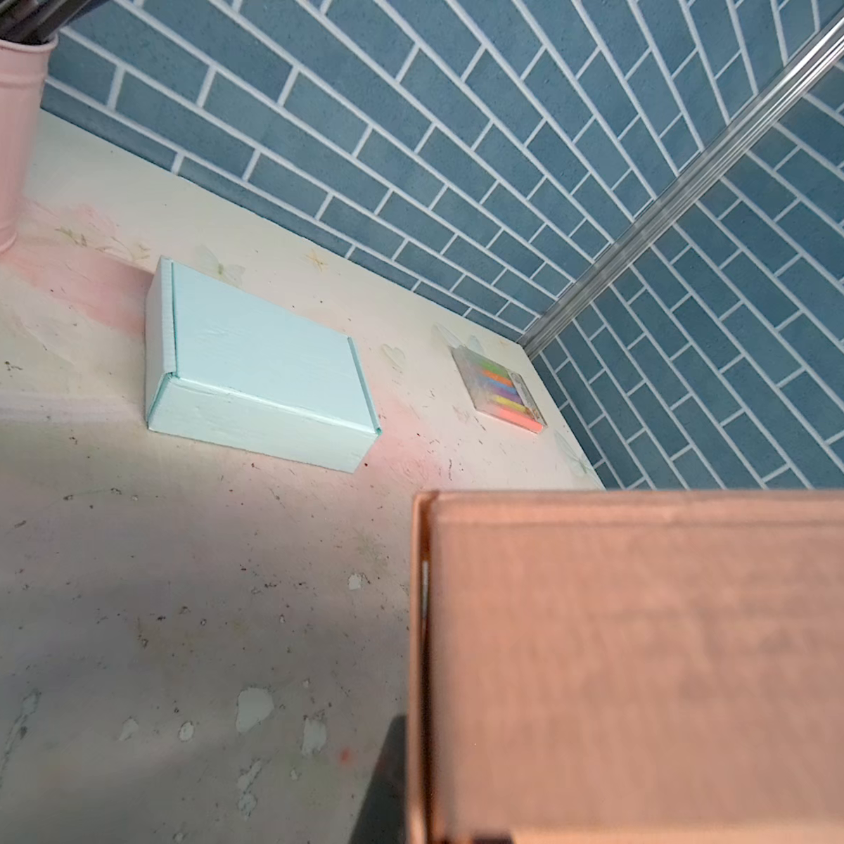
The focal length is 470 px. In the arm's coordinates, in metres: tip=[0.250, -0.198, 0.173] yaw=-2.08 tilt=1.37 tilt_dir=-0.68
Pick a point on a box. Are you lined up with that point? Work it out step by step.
Box: at (755, 657)
Spot straight below the gripper: (420, 735)
Error right in the image ≈ -0.004 m
Error up in the image ≈ -0.011 m, after correcting for the viewing angle (in raw pixels, the point is above the landing spot)
Image right, in the arm's axes = (cos(yaw), sin(yaw)) = (cos(-2.08), sin(-2.08)) = (-0.487, -0.873)
Image up, in the arm's axes = (-sin(yaw), cos(yaw)) = (0.873, -0.487)
Move = error right × image right + error up × image up = -0.004 × (-0.487, -0.873) + (-0.011) × (0.873, -0.487) = (-0.008, 0.009) m
Goal = tip + move = (0.250, -0.198) + (-0.008, 0.009) = (0.242, -0.189) m
Distance to move = √((-0.008)² + 0.009²) = 0.012 m
Lined up (within 0.02 m)? 0.012 < 0.02, so yes
